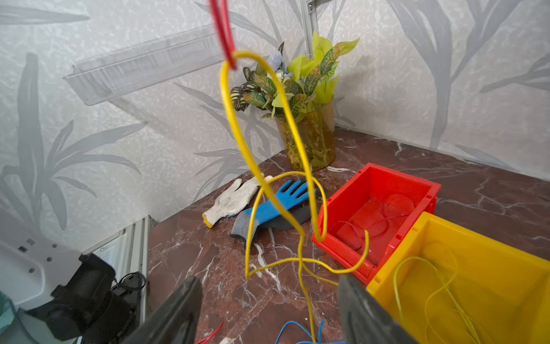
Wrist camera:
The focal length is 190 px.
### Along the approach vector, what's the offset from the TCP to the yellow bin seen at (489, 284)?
3.9 inches

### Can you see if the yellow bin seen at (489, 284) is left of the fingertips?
No

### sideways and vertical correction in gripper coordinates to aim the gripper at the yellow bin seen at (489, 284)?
Right: 11.0 inches and down: 5.5 inches

